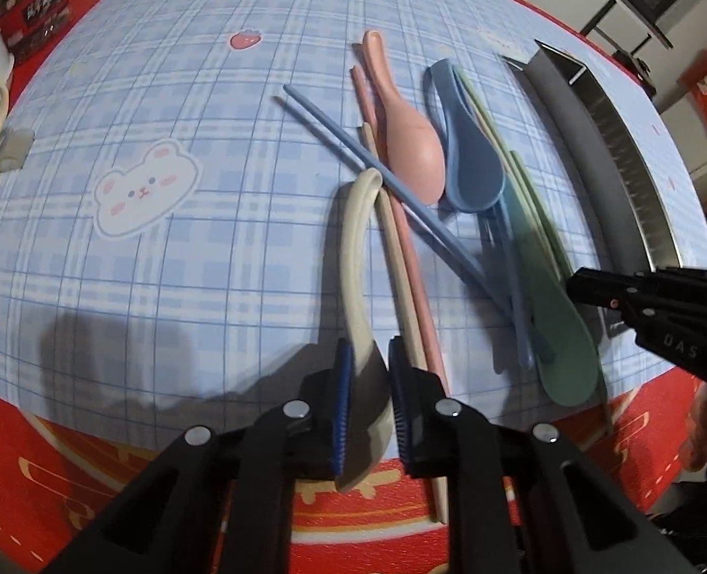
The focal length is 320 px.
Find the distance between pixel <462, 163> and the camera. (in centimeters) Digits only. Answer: 17.0
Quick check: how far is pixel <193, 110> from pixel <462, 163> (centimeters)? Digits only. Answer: 16.8
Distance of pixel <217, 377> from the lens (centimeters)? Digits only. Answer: 12.9
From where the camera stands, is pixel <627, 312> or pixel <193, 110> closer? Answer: pixel <627, 312>
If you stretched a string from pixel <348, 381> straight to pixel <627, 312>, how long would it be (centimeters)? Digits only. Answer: 15.4
